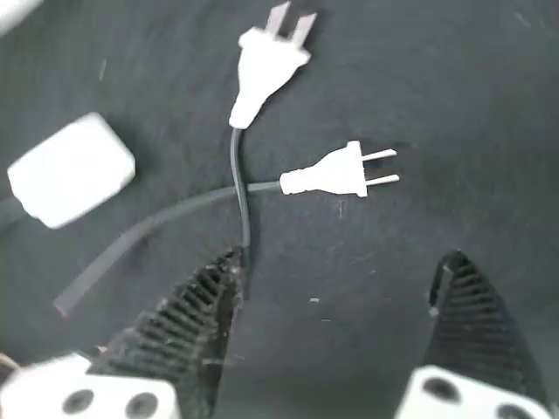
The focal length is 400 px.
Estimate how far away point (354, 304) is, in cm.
22.0
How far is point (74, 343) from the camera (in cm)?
23.8
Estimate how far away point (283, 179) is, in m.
0.188
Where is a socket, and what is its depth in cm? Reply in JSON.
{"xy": [70, 170], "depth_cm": 17.2}
